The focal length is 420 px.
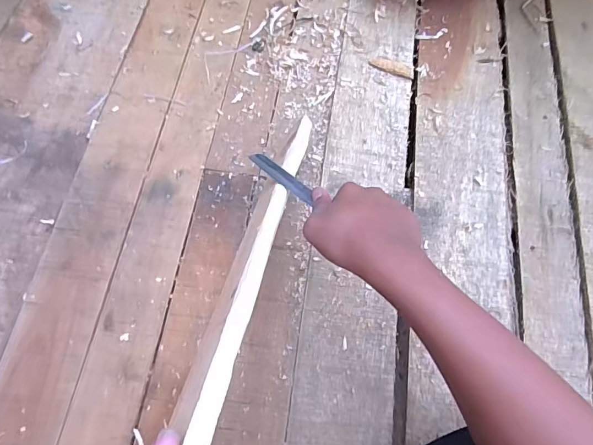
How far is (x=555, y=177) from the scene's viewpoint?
22.54 inches

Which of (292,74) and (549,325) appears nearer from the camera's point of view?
(549,325)

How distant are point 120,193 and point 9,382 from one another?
244 mm

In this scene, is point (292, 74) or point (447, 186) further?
point (292, 74)

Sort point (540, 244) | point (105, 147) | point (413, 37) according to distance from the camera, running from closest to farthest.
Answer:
point (540, 244) < point (105, 147) < point (413, 37)

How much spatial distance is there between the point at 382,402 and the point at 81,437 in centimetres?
32.6

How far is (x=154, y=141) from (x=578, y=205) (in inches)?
23.38

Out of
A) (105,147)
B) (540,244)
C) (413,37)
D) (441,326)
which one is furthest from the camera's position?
(413,37)

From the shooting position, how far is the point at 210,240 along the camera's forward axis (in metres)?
0.540

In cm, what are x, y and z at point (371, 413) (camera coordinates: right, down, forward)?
(8.5, 21.4, 46.4)

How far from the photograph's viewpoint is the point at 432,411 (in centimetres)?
46.7

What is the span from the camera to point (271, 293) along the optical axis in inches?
20.13

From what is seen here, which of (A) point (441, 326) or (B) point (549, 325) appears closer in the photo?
(A) point (441, 326)

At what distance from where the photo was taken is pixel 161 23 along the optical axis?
2.240 feet

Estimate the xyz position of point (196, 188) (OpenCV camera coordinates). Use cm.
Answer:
(-13.4, -4.5, 56.8)

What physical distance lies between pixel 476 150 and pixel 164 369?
1.658 ft

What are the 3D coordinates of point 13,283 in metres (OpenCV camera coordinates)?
(-0.342, 0.073, 0.528)

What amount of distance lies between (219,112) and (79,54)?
0.253 meters

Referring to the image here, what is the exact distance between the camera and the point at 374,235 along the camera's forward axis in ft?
1.187

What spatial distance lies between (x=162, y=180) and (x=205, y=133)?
92mm

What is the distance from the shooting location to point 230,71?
0.640m

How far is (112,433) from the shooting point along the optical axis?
1.502ft

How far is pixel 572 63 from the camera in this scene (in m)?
0.642
